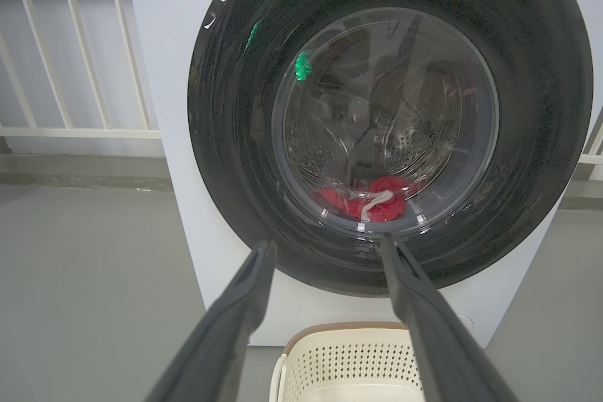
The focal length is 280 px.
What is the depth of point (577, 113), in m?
0.292
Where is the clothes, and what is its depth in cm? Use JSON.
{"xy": [371, 204], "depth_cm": 44.7}
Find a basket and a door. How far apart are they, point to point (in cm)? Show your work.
Basket: at (341, 330), depth ≈ 47.2 cm
Door: at (537, 140), depth ≈ 31.9 cm
Difference across the image ≈ 37.4 cm
Depth difference = 47.2 - 31.9 = 15.3 cm
Straight-line distance = √(difference across the image² + depth difference²) = √(37.4² + 15.3²) = 40.4 cm
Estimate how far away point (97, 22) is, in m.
0.828
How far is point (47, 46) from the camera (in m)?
0.853
